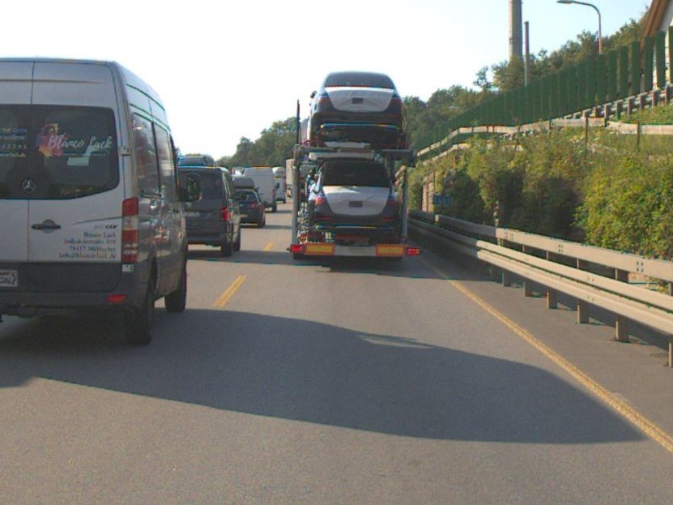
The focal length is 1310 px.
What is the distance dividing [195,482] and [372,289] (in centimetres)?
1385

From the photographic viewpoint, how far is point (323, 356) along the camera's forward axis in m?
12.4

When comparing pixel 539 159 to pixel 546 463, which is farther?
pixel 539 159

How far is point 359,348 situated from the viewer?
1291 cm

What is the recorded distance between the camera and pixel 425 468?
24.0 ft

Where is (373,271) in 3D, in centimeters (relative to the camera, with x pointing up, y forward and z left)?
(-34, 2538, -72)

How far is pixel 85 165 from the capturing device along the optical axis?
36.8 ft

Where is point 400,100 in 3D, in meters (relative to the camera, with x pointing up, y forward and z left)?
(2.75, 24.82, -1.22)

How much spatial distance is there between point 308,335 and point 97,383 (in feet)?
12.9

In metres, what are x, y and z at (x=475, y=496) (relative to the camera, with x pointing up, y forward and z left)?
(-1.19, 6.75, -0.71)

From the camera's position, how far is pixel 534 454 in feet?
25.8

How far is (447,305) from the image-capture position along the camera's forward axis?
18196 millimetres

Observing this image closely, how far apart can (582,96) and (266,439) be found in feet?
86.8

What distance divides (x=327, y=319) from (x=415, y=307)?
7.24ft

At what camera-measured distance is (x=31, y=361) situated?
39.0ft

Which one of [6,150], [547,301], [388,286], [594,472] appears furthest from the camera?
[388,286]

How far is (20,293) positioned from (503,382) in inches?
164

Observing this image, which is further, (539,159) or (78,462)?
(539,159)

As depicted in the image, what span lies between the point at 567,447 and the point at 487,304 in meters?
10.3

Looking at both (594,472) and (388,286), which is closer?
(594,472)

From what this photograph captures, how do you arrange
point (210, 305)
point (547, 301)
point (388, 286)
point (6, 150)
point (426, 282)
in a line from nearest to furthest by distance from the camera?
1. point (6, 150)
2. point (210, 305)
3. point (547, 301)
4. point (388, 286)
5. point (426, 282)

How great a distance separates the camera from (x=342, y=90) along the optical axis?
81.0 ft

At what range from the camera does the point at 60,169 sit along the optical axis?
11173 mm
